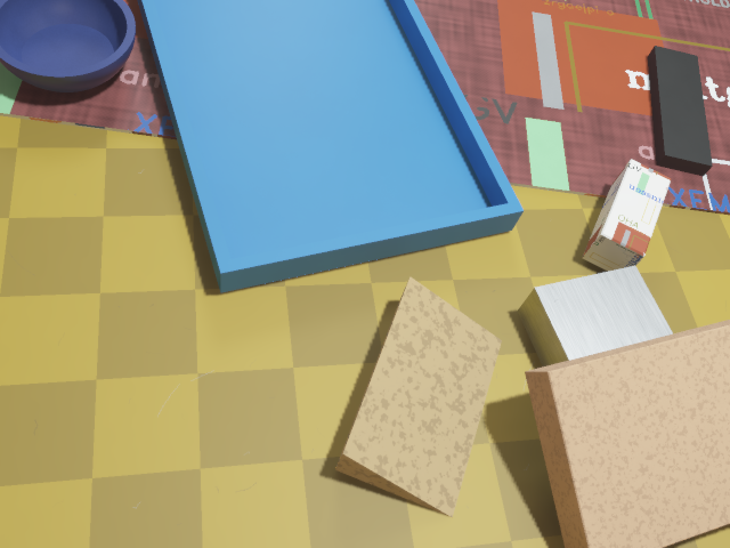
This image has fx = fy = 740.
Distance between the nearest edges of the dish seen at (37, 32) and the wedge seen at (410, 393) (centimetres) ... 19.4 cm
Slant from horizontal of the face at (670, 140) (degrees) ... 1 deg
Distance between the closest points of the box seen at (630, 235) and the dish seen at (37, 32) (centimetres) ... 26.9 cm
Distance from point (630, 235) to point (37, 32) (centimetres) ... 34.6 cm
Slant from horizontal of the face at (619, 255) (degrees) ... 90 deg
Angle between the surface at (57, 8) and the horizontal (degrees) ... 59 deg
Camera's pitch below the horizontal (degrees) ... 58 deg
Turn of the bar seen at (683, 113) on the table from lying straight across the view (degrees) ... 82 deg
